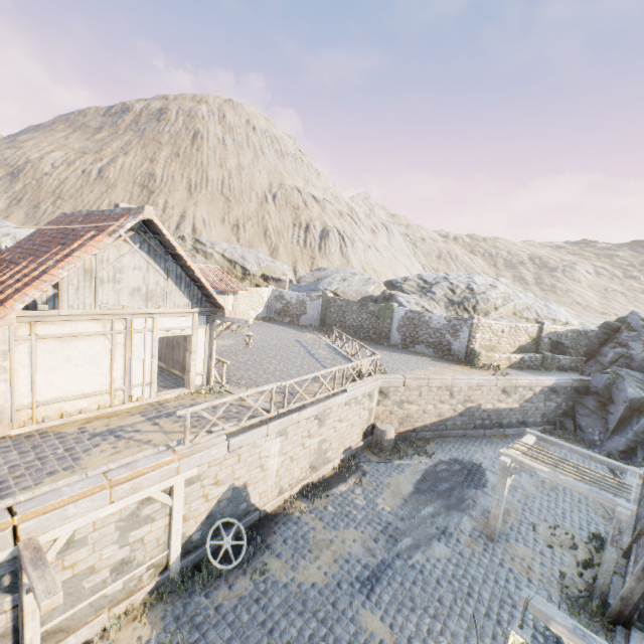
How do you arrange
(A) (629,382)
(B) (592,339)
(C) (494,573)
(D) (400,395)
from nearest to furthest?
(C) (494,573)
(D) (400,395)
(A) (629,382)
(B) (592,339)

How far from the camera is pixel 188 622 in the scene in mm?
7230

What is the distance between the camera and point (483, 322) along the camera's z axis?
70.5 ft

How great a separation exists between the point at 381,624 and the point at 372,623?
218 millimetres

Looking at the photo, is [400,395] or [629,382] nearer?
[400,395]

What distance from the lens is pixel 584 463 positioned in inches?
655

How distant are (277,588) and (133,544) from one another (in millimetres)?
3744

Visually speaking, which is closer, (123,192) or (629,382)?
(629,382)

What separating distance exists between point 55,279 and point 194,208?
53.7 m

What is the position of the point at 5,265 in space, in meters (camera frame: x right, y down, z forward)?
(-10.06, -1.81, 10.23)

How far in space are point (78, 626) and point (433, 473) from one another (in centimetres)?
1248

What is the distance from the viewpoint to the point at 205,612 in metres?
7.54

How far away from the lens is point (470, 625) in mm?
7914

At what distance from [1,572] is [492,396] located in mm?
19957

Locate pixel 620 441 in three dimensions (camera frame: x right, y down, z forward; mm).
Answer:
(15998, 6394, 17266)

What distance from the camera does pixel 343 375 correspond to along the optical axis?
13500 mm

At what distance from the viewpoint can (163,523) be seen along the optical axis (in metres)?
7.80

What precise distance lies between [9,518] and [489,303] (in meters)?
31.0

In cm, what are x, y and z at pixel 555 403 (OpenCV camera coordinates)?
(1455, 504, 2003)

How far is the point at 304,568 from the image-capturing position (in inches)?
352

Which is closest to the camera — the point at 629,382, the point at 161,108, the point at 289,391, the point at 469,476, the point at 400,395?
the point at 289,391

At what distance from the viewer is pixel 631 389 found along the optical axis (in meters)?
18.1

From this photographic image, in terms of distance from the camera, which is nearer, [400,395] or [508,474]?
[508,474]
